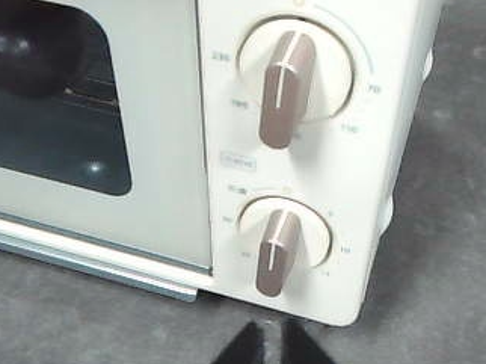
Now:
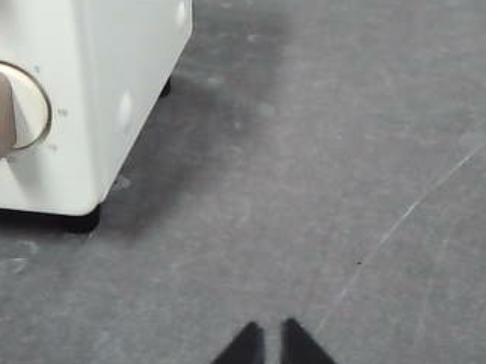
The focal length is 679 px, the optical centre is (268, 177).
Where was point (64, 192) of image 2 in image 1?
[327, 307]
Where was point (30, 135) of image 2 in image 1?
[308, 262]
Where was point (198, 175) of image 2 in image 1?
[433, 252]
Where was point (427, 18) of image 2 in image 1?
out of view
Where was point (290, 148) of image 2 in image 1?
out of view
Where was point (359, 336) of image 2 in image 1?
out of view
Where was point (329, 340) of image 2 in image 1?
out of view
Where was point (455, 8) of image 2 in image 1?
out of view
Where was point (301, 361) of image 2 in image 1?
on the gripper
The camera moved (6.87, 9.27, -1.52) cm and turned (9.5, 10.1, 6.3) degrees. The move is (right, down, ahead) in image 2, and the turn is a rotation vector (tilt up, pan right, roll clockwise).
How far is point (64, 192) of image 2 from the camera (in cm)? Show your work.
Same point in image 1: (327, 307)
Lens distortion: small
With the camera's turn undone = (327, 307) rotated by (-9.5, -10.1, -6.3) degrees = (228, 427)
Shift in y = 427 - 192 = 235 px
Pixels from centre = 427 - 177 = 250 px
Depth = (focal length · move down - pixels from centre · move ahead) / shift = (679 · 9.27 - 250 · (-1.52)) / 235 = (6294.33 - (-380)) / 235 = 6674.33 / 235 = 28.4 cm
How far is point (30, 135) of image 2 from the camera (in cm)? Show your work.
Same point in image 1: (308, 262)
Lens distortion: small
With the camera's turn undone = (308, 262) rotated by (-9.5, -10.1, -6.3) degrees = (203, 382)
Shift in y = 382 - 135 = 247 px
Pixels from centre = 382 - 177 = 205 px
Depth = (focal length · move down - pixels from centre · move ahead) / shift = (679 · 9.27 - 205 · (-1.52)) / 247 = (6294.33 - (-311.6)) / 247 = 6605.93 / 247 = 26.7 cm
